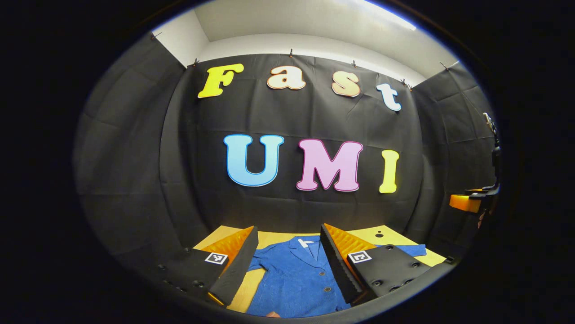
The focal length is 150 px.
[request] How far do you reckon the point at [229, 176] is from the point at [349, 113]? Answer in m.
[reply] 0.822
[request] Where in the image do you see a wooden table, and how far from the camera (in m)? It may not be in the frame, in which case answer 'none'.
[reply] [382, 235], 0.652 m
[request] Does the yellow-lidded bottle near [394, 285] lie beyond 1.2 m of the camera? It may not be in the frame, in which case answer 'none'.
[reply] none
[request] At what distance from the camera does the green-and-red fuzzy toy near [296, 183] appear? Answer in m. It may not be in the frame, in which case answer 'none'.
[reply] none
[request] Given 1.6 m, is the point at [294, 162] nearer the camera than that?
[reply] Yes.
